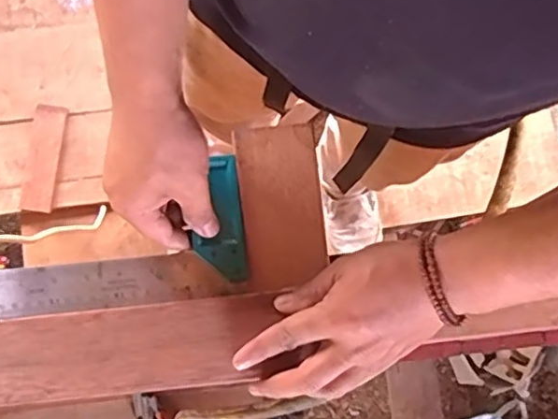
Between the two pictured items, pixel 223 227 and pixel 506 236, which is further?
pixel 223 227

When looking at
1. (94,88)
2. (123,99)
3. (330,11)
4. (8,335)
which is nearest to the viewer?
(330,11)

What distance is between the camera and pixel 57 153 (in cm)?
121.6

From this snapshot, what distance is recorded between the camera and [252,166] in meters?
0.492

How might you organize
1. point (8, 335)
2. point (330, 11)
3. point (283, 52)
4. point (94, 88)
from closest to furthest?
point (330, 11)
point (283, 52)
point (8, 335)
point (94, 88)

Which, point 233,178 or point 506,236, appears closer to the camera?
point 506,236

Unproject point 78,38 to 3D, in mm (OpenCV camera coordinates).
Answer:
(-414, -349, 1260)

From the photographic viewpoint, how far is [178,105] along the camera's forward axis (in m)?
0.415

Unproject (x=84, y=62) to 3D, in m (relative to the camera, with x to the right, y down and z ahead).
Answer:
(-0.395, -0.298, 1.244)

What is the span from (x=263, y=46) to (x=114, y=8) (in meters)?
0.095

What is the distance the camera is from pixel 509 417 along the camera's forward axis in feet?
6.505

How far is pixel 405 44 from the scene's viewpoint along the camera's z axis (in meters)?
0.287

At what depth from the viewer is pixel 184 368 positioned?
0.454 meters

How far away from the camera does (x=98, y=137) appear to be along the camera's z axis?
1.227 m

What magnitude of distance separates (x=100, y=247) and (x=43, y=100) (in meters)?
0.321

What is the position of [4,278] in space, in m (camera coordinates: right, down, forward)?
(-0.210, 0.052, 0.456)

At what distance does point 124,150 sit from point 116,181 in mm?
25

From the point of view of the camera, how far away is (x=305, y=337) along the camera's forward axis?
0.436 meters

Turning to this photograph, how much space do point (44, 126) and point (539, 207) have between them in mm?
1056

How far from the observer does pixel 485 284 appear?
1.309ft

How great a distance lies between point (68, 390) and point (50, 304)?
66mm

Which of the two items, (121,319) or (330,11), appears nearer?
(330,11)

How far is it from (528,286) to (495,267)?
2.3 centimetres
